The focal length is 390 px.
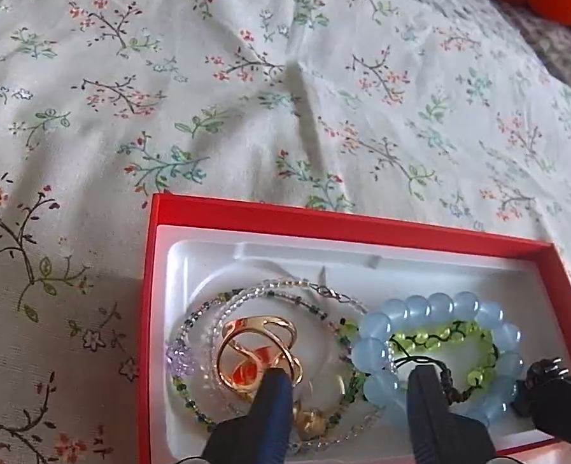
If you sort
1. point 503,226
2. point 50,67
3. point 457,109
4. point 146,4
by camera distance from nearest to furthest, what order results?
point 50,67 → point 503,226 → point 146,4 → point 457,109

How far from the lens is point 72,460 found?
0.137 metres

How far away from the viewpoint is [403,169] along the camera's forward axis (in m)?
0.279

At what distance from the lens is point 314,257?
17.5 centimetres

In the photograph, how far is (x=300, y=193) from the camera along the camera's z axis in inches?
9.42

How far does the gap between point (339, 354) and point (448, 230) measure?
0.067 meters

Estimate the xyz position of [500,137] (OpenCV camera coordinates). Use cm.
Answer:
(19.6, -9.0, 39.5)

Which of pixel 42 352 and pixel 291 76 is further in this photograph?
pixel 291 76

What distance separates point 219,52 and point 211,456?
298 millimetres

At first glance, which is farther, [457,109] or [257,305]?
[457,109]

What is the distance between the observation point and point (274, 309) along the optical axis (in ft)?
0.537

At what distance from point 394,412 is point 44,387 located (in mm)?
123

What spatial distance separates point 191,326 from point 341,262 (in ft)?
0.205

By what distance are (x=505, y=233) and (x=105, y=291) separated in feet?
0.776

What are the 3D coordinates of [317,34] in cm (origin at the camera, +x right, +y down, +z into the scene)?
(2.2, -15.8, 35.2)

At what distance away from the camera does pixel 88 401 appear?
0.153m

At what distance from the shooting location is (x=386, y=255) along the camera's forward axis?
180 millimetres

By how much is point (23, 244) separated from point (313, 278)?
0.121 meters

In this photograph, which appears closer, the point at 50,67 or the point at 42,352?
the point at 42,352

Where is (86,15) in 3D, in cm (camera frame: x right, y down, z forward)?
(-15.3, -16.0, 30.3)

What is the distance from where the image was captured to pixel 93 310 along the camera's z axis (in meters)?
0.174

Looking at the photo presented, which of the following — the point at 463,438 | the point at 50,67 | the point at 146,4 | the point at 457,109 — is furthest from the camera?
the point at 457,109

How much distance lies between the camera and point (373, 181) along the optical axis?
26.3 centimetres
